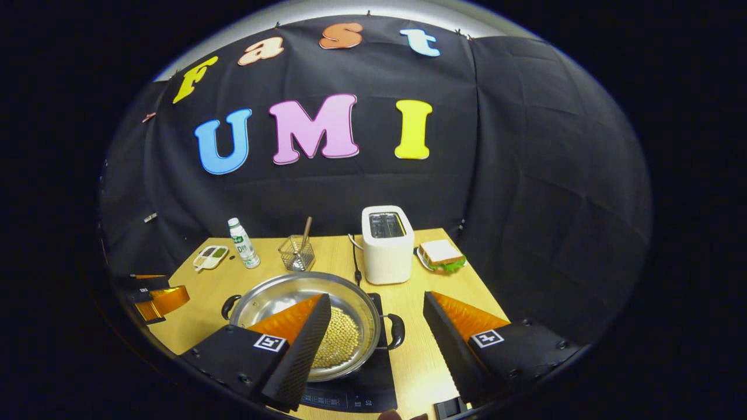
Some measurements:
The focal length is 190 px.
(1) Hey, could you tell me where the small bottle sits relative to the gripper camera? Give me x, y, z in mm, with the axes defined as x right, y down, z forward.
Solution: -441, 180, 540
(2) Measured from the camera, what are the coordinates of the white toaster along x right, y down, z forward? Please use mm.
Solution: 30, 32, 532
